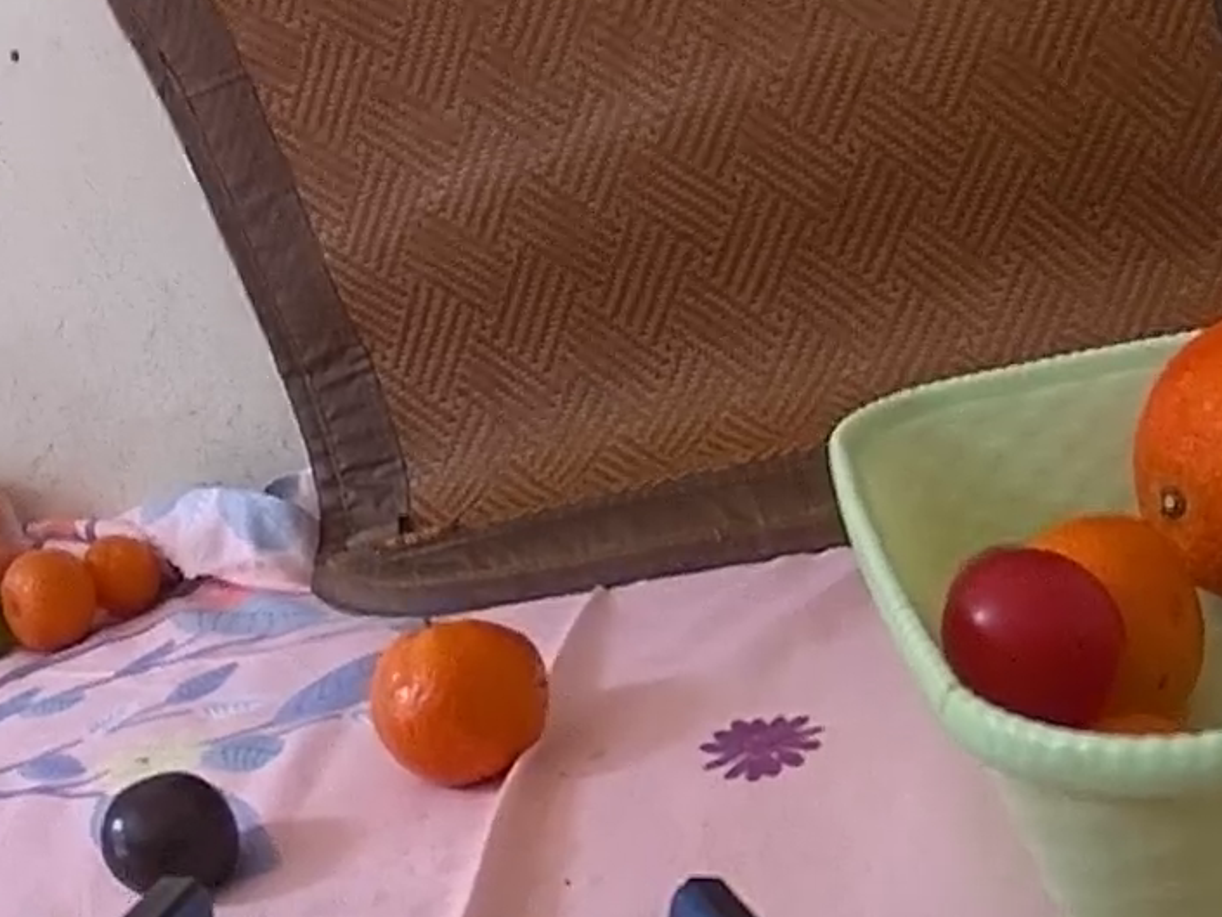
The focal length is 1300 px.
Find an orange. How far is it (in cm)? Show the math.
Position in the image: (458, 697)
Edge pixels: (370, 702), (546, 702)
Span in pixels = 546 - 370 = 176 px
True span ≈ 3.8 cm
Depth = focal length * true span / span in pixels = 1300 * 3.8 / 176 = 28.1 cm
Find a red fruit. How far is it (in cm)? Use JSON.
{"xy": [1035, 635], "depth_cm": 17.7}
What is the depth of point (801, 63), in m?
0.374
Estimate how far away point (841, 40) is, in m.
0.367
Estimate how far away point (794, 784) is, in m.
0.242
